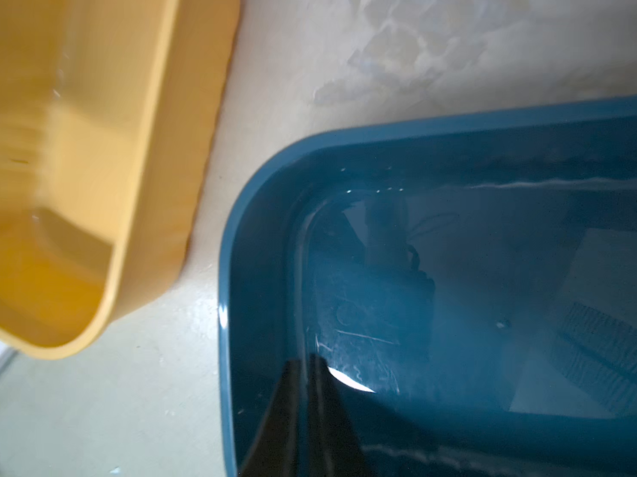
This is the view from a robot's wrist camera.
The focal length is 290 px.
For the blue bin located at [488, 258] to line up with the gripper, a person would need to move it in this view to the left.
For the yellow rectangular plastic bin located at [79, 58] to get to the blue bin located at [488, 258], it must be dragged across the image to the right.
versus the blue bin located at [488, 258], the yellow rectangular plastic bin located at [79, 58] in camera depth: farther
